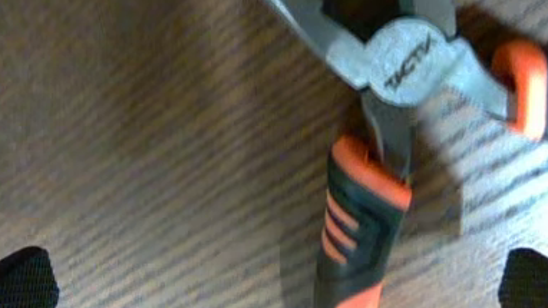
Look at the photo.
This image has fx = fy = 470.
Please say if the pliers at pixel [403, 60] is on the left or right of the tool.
right
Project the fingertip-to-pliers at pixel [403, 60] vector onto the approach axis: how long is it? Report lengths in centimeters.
1.0
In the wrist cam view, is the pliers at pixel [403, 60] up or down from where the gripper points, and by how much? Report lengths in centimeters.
up by 4.2
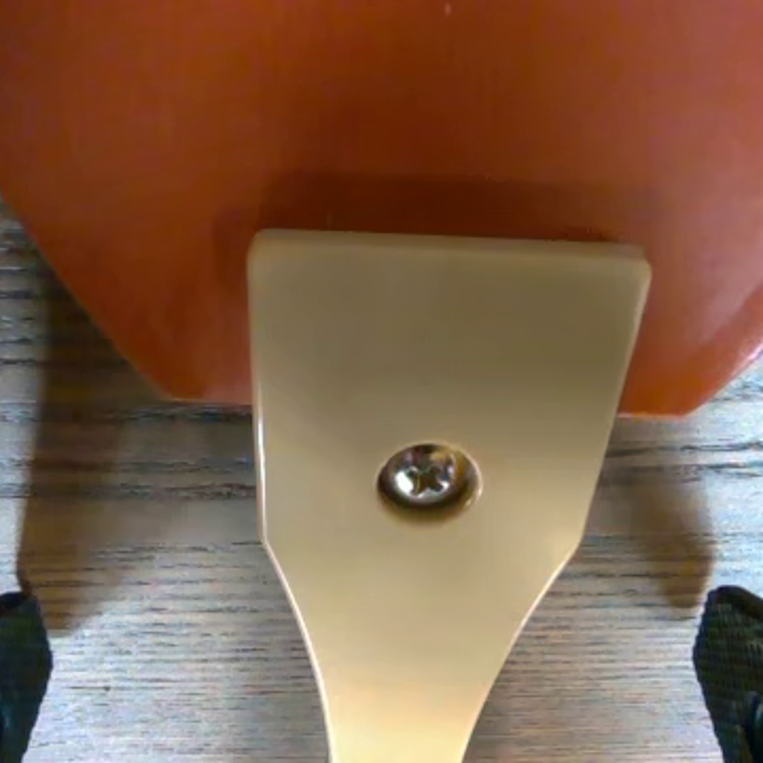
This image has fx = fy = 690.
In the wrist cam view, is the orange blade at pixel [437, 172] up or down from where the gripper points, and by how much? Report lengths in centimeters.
up by 6.3
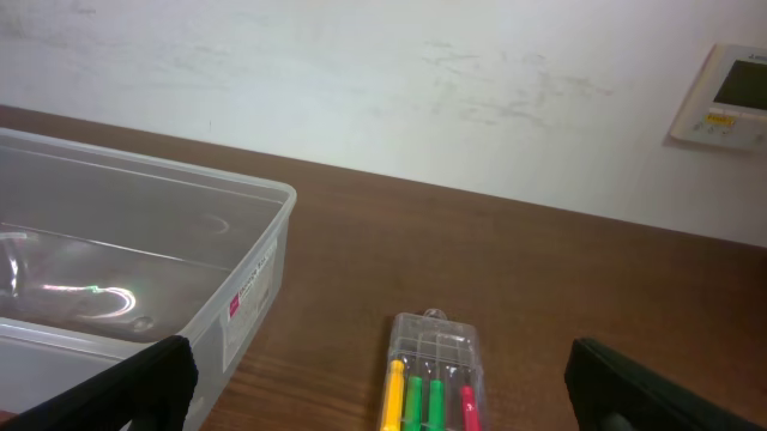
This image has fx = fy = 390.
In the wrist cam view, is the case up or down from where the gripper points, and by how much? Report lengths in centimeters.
down by 16.1
